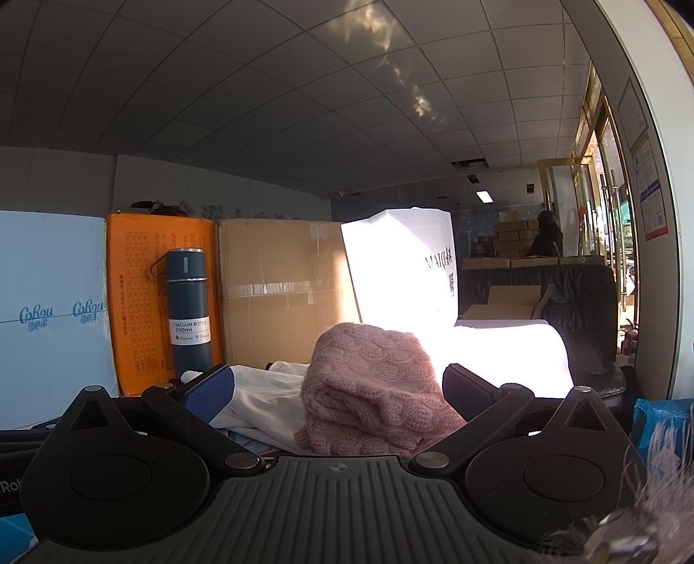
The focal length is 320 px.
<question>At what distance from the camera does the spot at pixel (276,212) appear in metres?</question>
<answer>Its depth is about 5.291 meters.</answer>
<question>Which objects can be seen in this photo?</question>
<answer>The photo shows a knitted item, white fabric, a vacuum bottle, several boxes, a white bag-like item with printed text, and a black gripper.</answer>
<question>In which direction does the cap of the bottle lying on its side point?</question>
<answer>The bottle is standing upright, cap upward.</answer>
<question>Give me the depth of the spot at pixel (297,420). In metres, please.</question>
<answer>About 0.304 meters.</answer>
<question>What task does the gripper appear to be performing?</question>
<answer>The gripper appears to be positioned to grasp or handle a folded pink knitted item.</answer>
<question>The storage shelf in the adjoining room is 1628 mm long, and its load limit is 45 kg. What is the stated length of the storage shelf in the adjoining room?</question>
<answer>The stated length of the storage shelf is 1628 mm.</answer>
